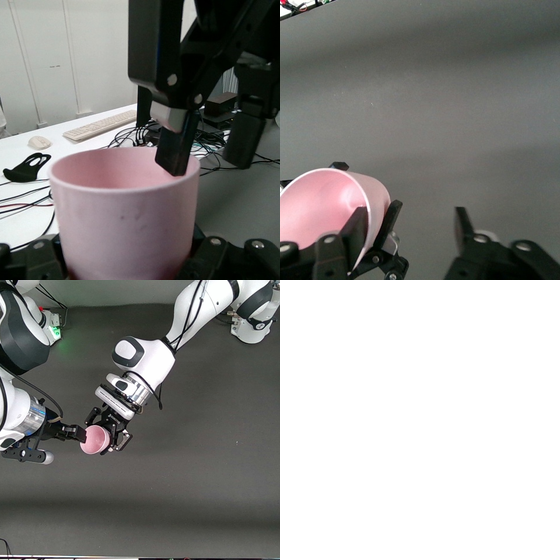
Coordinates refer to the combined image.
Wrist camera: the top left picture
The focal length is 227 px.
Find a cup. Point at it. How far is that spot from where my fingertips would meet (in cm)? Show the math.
Where the fingertips would meet: pixel (135, 227), depth ≈ 16.4 cm
Cup: pixel (127, 216), depth ≈ 7.7 cm
Ahead = object depth - fingertip depth = 7.7 - 16.4 = -8.7 cm
Right of the fingertips ≈ 0.3 cm
Down from the fingertips ≈ -3.7 cm
Straight-line distance = sqrt(ahead^2 + right^2 + down^2) = sqrt((-8.7)^2 + 0.3^2 + (-3.7)^2) = 9.5 cm
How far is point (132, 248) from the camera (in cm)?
8.2
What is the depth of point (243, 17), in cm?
11.2
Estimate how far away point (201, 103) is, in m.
0.118
